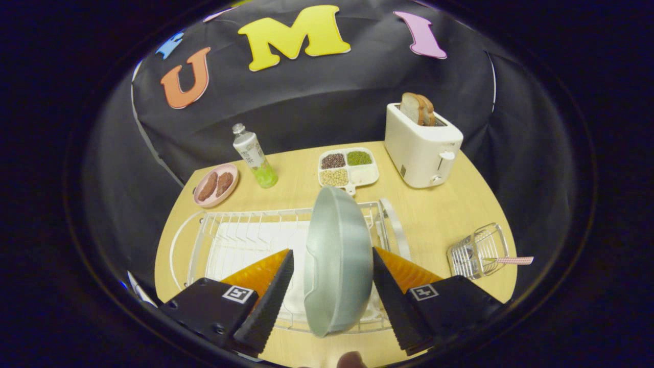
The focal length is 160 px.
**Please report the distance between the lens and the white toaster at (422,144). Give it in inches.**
11.3

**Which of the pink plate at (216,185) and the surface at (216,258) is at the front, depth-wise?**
surface at (216,258)

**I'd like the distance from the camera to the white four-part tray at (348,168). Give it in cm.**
45.8

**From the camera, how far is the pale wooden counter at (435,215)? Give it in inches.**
13.1

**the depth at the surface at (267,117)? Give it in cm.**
50.1

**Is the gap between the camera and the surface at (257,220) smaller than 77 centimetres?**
Yes.

